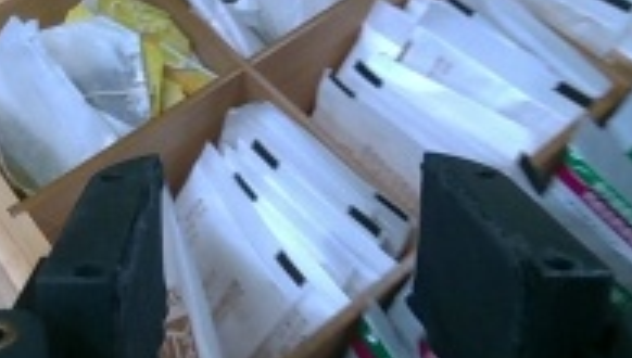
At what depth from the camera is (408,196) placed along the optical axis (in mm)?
175

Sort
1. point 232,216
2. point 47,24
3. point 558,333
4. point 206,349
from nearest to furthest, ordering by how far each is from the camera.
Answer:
1. point 558,333
2. point 206,349
3. point 232,216
4. point 47,24

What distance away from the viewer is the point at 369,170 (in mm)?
183

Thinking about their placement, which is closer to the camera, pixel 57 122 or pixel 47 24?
pixel 57 122

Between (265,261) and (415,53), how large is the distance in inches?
2.78

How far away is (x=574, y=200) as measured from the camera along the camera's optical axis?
0.177 m

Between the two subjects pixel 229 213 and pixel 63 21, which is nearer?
pixel 229 213

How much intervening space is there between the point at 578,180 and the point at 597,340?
0.106m

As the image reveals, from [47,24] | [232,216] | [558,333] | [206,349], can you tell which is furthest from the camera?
[47,24]

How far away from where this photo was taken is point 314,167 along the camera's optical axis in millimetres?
175

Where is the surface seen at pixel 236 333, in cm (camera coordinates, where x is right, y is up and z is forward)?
(-1.9, -3.6, 16.6)

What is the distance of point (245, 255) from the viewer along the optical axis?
0.175 m

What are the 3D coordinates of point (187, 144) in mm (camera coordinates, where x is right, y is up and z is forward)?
(-35, 9, 187)

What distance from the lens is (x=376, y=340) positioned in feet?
0.496

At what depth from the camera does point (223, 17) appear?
20.0cm

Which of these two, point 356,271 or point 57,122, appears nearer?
point 356,271

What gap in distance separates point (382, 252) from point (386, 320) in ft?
0.058

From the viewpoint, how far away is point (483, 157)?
0.176 m

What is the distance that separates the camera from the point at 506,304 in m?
0.079

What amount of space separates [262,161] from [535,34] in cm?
8.0

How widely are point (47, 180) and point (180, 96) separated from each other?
4.4 centimetres

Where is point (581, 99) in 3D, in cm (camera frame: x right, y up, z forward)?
(6.6, 2.0, 18.5)

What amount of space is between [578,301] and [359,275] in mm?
91
